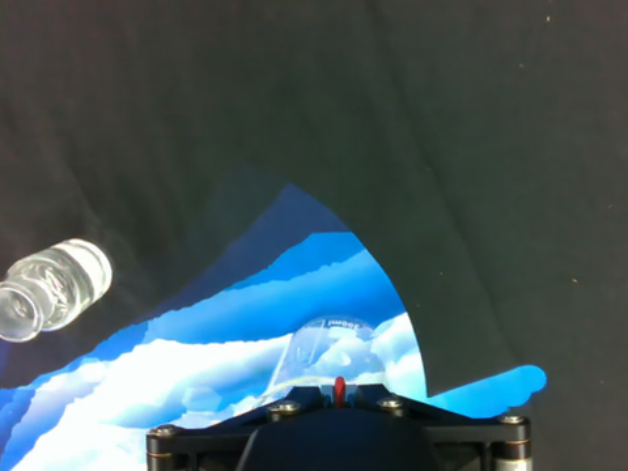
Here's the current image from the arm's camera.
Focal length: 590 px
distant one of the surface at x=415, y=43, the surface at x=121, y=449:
The surface at x=121, y=449.
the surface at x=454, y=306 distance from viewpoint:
37.8 centimeters.
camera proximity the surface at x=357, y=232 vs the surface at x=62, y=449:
The surface at x=357, y=232.
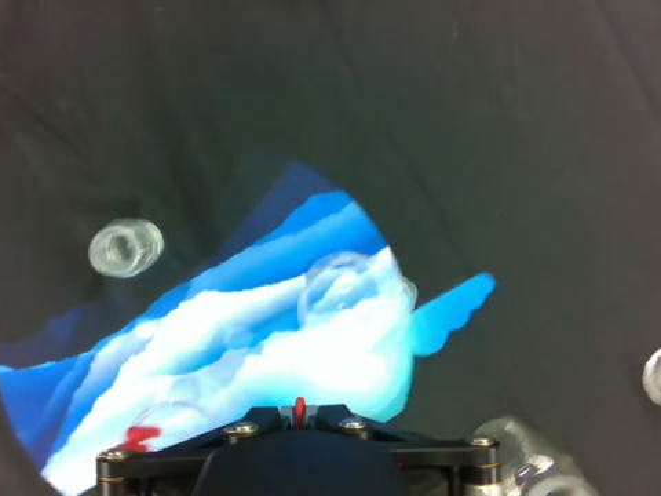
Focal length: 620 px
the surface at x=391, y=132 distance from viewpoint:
54.8 centimeters.
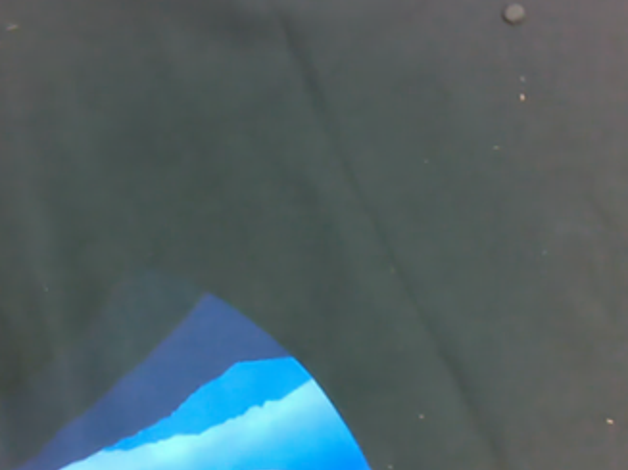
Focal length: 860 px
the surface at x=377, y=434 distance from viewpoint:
38.7 centimeters.
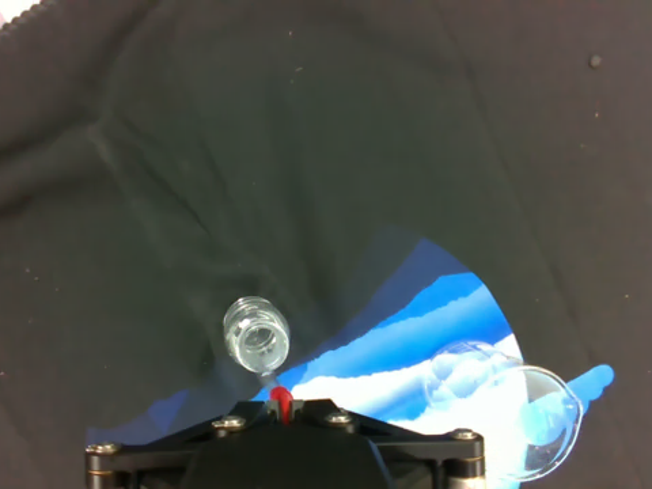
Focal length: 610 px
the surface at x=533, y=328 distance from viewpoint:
52.8 centimeters.
